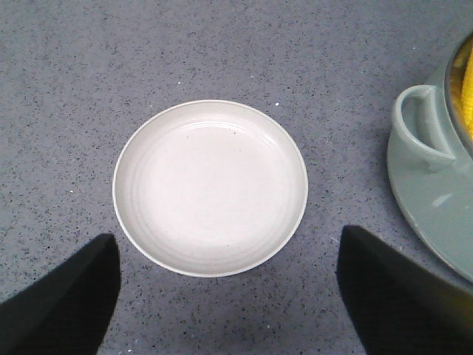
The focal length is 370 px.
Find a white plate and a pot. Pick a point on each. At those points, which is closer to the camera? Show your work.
White plate: at (211, 184), depth ≈ 38.7 cm
Pot: at (431, 143), depth ≈ 29.7 cm
Comparison: 29.7 < 38.7
Closer: pot
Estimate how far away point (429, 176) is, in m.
0.308
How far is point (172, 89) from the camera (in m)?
0.456
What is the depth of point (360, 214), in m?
0.383
